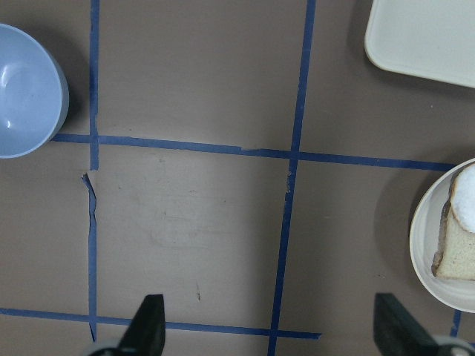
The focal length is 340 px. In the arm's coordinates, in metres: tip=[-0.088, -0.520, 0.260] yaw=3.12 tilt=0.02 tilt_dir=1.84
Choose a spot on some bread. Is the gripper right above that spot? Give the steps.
Bread: at (454, 257)
Going straight down, the gripper lands at: (249, 196)
Gap right in the image: about 0.247 m
Gap up in the image: about -0.078 m
Image right, in the arm's axes = (cos(yaw), sin(yaw)) = (cos(3.12), sin(3.12)) = (-1.000, 0.022)
Image up, in the arm's axes = (-sin(yaw), cos(yaw)) = (-0.022, -1.000)
Move = gap right * image right + gap up * image up = 0.247 * (-1.000, 0.022) + (-0.078) * (-0.022, -1.000) = (-0.245, 0.083) m
Goal = tip + move = (-0.088, -0.520) + (-0.245, 0.083) = (-0.333, -0.437) m
Length of the move = sqrt((-0.245)^2 + 0.083^2) = 0.259 m
Lined up (within 0.02 m)? 0.259 >= 0.02, so no
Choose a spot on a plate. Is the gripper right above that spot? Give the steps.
Plate: at (454, 293)
Going straight down, the gripper lands at: (249, 196)
Gap right in the image: about 0.256 m
Gap up in the image: about -0.128 m
Image right, in the arm's axes = (cos(yaw), sin(yaw)) = (cos(3.12), sin(3.12)) = (-1.000, 0.022)
Image up, in the arm's axes = (-sin(yaw), cos(yaw)) = (-0.022, -1.000)
Move = gap right * image right + gap up * image up = 0.256 * (-1.000, 0.022) + (-0.128) * (-0.022, -1.000) = (-0.253, 0.134) m
Goal = tip + move = (-0.088, -0.520) + (-0.253, 0.134) = (-0.341, -0.386) m
Length of the move = sqrt((-0.253)^2 + 0.134^2) = 0.286 m
Lined up (within 0.02 m)? 0.286 >= 0.02, so no
